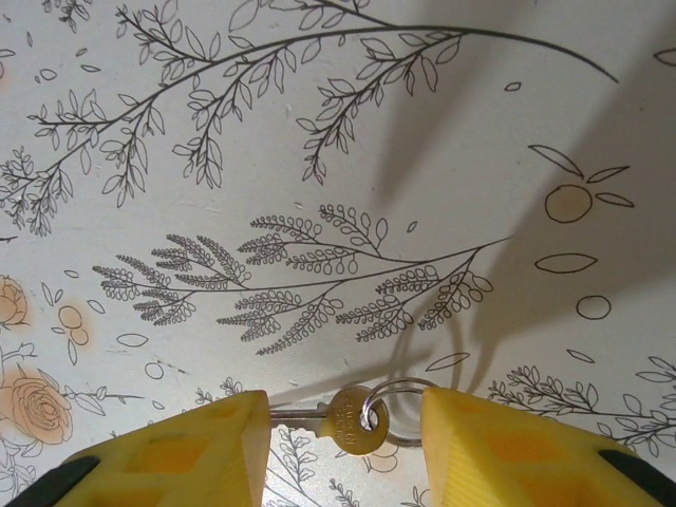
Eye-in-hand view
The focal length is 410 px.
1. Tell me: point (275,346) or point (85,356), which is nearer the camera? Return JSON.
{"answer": "point (275,346)"}
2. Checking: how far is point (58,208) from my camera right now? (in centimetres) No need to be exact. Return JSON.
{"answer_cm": 12}
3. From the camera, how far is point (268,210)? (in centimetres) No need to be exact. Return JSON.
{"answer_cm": 10}
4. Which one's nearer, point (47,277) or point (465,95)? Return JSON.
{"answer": "point (465,95)"}
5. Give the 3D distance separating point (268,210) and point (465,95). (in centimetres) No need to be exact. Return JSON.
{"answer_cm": 5}
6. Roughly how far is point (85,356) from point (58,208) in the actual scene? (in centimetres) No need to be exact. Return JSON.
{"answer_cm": 5}
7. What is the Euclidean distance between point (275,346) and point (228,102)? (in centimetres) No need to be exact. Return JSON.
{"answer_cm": 6}
